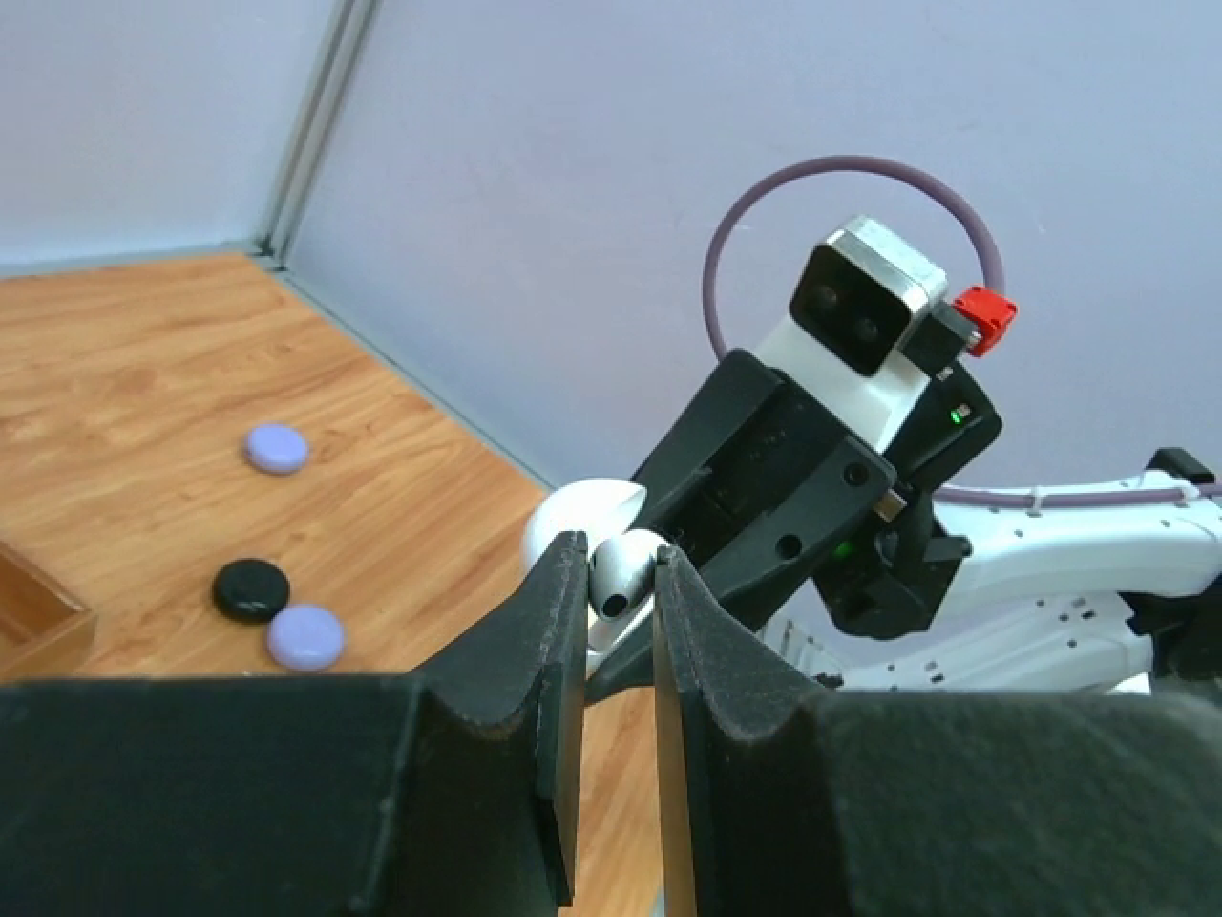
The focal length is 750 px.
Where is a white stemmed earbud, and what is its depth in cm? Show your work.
Pixel: (625, 570)
Edge pixels: (604, 621), (635, 529)
Size in the image = √((635 - 604)² + (621 - 529)²) = 97 px
Physical size ≈ 1.8 cm
Distance from the camera = focal length × physical size / size in the image = 750 × 1.8 / 97 = 13.9 cm
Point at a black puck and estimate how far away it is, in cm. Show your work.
Pixel: (251, 587)
Edge pixels: (250, 558), (250, 623)
Size in the image = 623 - 558 = 65 px
Physical size ≈ 4.5 cm
Distance from the camera = focal length × physical size / size in the image = 750 × 4.5 / 65 = 51.9 cm
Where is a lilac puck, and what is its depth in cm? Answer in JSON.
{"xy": [277, 449], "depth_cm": 60.8}
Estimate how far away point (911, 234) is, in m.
0.680
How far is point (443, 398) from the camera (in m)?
0.916
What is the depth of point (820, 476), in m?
0.246
